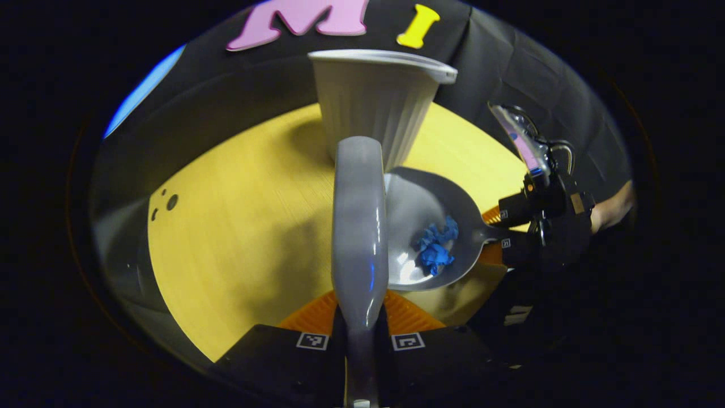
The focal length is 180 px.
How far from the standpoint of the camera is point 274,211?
0.297 metres

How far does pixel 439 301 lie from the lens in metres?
0.229

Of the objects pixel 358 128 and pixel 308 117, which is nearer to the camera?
pixel 358 128

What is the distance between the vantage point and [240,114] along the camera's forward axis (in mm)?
342

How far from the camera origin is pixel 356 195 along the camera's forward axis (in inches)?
4.77

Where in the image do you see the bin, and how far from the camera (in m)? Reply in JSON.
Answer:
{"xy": [374, 102], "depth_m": 0.183}

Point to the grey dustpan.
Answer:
(419, 198)

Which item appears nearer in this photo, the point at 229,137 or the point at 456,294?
the point at 456,294

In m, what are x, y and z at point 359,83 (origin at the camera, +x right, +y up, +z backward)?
(-0.002, 0.157, -0.157)

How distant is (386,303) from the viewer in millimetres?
109

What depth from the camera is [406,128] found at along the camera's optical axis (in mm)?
234

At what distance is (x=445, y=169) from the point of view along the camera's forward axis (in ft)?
1.127

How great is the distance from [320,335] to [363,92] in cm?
24.5

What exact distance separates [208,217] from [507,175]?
71.2 cm

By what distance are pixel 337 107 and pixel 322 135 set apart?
0.735 ft

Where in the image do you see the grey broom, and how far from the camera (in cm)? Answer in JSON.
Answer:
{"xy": [358, 226], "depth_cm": 11.2}

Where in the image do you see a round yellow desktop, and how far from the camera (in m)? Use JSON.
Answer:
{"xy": [238, 226], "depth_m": 0.275}

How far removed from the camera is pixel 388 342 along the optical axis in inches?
2.51

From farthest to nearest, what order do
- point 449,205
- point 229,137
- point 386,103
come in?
point 229,137
point 449,205
point 386,103

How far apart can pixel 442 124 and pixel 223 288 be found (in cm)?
69.0

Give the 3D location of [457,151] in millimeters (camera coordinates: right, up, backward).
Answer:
(236, 159, -384)
